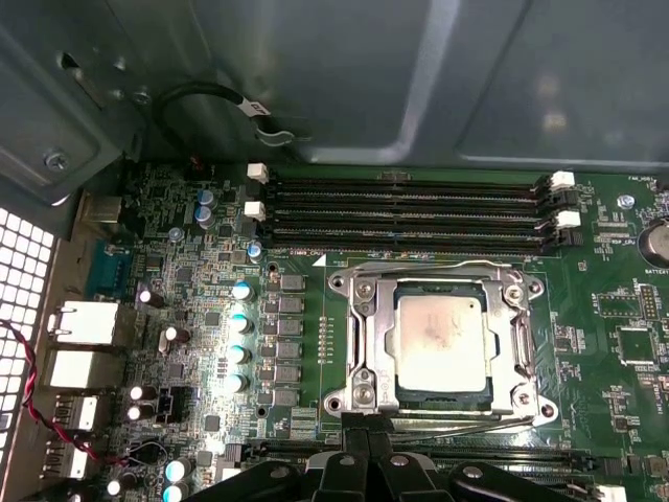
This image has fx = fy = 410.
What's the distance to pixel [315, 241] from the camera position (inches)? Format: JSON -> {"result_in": 8.0}
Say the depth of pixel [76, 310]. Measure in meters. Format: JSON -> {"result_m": 0.166}
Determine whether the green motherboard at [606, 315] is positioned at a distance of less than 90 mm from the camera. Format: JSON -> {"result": false}
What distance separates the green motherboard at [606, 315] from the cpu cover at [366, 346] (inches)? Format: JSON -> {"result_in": 4.6}
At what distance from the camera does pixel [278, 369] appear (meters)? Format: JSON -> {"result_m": 0.182}
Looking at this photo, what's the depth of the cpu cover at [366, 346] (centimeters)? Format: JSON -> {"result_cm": 18.6}
